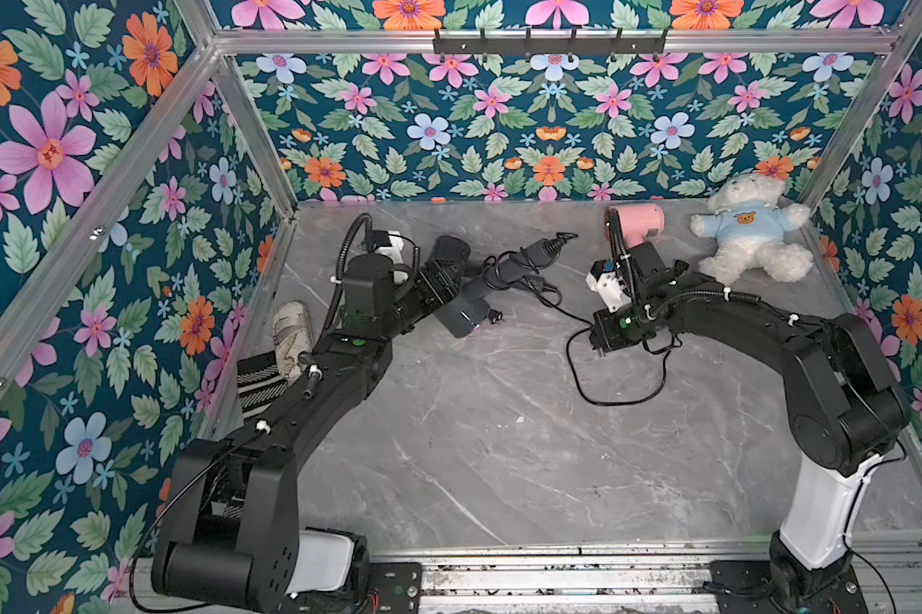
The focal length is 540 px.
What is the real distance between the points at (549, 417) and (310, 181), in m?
0.742
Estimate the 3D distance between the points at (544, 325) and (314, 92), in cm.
62.8
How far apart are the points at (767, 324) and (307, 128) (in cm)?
93.3
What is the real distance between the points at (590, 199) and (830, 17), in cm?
57.0
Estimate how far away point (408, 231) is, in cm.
117.4
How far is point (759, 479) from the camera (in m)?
0.848
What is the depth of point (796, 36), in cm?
95.9
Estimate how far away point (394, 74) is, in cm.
101.4
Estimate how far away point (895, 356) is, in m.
0.993
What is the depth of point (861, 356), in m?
0.524
